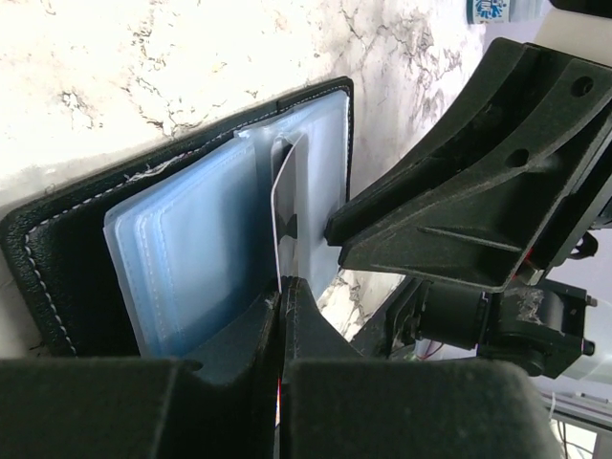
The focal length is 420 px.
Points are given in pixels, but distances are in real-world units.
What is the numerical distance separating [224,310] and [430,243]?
10.0 centimetres

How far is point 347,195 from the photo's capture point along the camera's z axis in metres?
0.23

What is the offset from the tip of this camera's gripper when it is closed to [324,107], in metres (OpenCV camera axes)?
(0.015, -0.070, 0.021)

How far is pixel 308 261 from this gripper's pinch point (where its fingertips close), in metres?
0.03

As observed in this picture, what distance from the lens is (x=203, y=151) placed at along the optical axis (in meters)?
0.12

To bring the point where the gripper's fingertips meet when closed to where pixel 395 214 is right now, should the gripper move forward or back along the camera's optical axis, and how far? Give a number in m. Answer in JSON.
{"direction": "forward", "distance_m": 0.023}

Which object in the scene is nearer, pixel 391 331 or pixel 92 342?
pixel 92 342

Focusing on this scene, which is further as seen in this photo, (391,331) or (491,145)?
(391,331)

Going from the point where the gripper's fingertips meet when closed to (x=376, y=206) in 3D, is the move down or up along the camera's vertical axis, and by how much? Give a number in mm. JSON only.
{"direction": "up", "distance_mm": 31}

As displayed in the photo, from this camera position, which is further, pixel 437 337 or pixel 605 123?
pixel 437 337

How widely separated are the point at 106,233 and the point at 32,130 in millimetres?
25

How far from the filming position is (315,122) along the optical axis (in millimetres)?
162

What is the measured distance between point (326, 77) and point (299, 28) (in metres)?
0.03

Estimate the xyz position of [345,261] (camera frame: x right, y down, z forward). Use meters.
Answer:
(0.017, 0.014, 0.175)

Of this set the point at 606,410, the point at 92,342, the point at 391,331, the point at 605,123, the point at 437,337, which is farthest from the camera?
the point at 606,410

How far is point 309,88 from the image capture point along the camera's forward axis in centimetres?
17.5

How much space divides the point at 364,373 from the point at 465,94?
7.57 inches

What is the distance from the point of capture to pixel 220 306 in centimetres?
12.5

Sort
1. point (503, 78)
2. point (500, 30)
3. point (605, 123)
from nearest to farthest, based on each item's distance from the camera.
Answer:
point (605, 123)
point (503, 78)
point (500, 30)

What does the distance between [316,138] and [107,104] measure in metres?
0.09

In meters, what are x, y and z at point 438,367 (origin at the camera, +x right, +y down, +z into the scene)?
(0.011, 0.011, 0.033)

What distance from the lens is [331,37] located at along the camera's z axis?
0.19 meters

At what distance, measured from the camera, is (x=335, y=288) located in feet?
0.79

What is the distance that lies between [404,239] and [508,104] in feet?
0.26

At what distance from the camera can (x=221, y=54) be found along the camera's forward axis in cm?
12.7

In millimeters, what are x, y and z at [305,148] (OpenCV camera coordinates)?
(0, -30, 157)

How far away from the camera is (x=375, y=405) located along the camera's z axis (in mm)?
31
